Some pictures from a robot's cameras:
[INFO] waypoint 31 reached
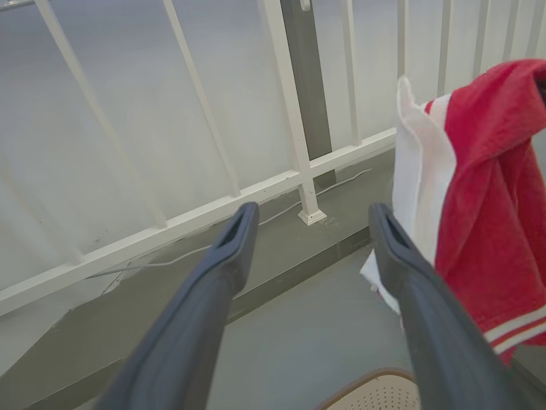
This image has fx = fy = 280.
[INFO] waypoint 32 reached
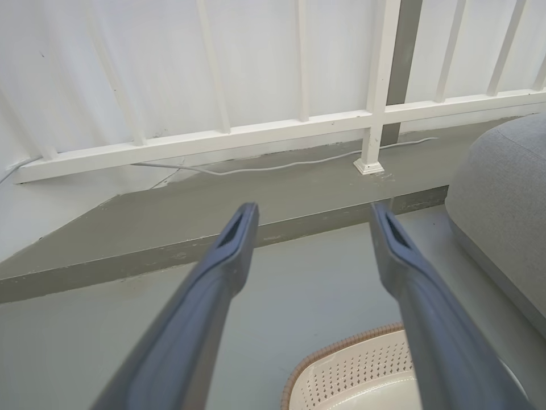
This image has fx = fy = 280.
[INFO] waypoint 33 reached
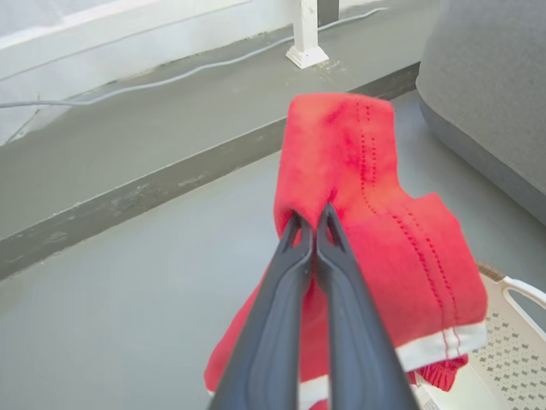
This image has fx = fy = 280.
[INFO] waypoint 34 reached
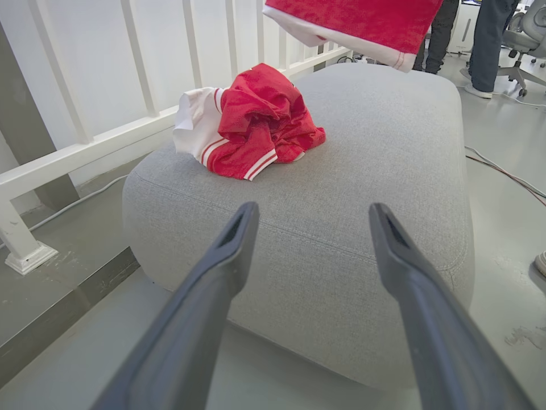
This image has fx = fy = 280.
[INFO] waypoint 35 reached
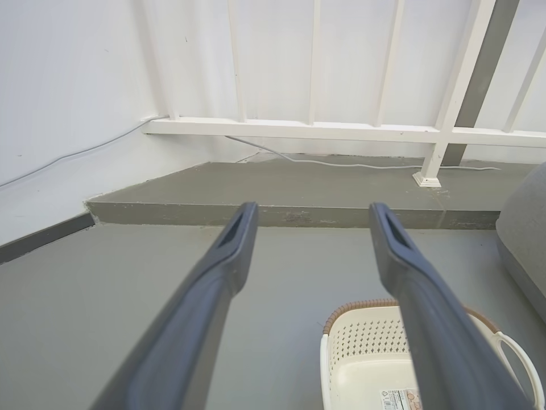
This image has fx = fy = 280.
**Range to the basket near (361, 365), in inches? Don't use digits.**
twenty inches

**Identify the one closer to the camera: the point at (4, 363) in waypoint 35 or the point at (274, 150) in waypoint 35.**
the point at (4, 363) in waypoint 35

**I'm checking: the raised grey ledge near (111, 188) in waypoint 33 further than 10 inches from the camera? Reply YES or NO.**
YES

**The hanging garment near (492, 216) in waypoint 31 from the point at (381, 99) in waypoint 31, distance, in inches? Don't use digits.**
forty-four inches

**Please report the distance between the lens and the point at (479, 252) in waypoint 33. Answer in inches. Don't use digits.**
sixteen inches

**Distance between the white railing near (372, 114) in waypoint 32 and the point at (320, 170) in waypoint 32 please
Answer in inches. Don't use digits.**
nine inches

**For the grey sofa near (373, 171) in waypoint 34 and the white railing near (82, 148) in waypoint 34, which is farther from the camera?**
the white railing

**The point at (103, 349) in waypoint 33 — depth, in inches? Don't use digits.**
sixteen inches

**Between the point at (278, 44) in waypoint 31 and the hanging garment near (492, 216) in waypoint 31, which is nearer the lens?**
the hanging garment near (492, 216) in waypoint 31

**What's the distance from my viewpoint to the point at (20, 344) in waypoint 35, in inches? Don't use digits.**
twenty-three inches

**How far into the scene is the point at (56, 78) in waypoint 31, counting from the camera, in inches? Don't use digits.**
twenty-eight inches

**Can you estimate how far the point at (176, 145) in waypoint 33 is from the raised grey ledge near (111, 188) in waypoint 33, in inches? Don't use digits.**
five inches

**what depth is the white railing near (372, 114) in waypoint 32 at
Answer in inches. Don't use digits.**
twenty-eight inches

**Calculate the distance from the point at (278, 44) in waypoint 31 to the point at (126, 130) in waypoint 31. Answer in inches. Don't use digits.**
nineteen inches

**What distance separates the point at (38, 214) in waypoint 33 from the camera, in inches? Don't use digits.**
eighteen inches

